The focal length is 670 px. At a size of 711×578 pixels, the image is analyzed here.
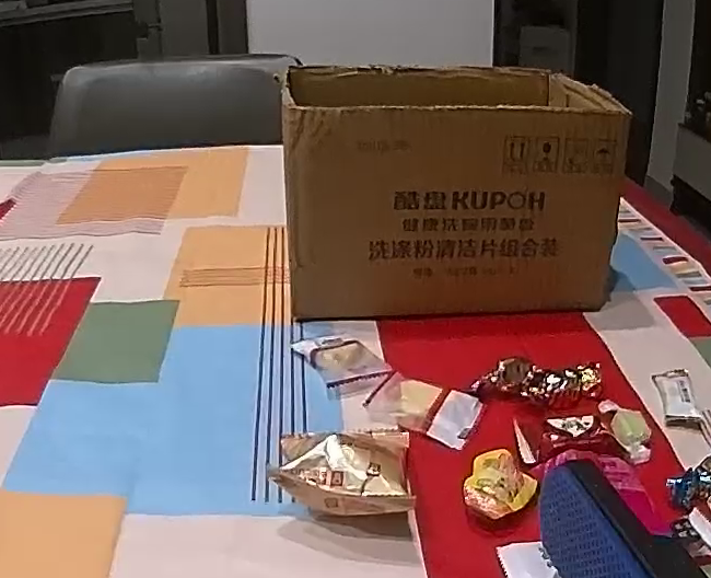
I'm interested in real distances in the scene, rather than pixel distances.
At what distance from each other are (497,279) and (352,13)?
121.9cm

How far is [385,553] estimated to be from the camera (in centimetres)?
29.5

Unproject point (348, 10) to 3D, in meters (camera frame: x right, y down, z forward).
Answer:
(-0.004, -0.654, 1.492)

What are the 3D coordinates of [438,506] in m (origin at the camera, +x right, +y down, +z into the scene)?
(0.043, 0.107, 0.322)

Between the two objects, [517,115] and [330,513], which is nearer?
[330,513]

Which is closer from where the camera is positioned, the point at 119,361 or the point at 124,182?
the point at 119,361

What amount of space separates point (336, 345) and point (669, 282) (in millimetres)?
304

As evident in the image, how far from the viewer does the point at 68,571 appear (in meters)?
0.270

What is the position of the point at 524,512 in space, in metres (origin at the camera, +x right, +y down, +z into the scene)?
(0.087, 0.111, 0.317)

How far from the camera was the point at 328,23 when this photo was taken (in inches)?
59.22

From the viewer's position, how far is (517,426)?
35.9 cm

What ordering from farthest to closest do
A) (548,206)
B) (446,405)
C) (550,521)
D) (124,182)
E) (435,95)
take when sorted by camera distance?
(124,182)
(435,95)
(548,206)
(446,405)
(550,521)

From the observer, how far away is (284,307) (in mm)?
490

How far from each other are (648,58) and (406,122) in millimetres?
2842

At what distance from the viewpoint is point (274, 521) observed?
309mm

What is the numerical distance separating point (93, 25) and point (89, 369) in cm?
336.7

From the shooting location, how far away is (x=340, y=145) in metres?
0.408

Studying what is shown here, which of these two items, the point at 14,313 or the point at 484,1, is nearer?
the point at 14,313

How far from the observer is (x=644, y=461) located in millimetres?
345

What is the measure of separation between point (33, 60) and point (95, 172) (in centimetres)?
306.7

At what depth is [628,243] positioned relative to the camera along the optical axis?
60.4cm

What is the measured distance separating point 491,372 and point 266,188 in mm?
396

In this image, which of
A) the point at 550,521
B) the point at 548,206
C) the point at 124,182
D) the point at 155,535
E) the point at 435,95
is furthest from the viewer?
the point at 124,182
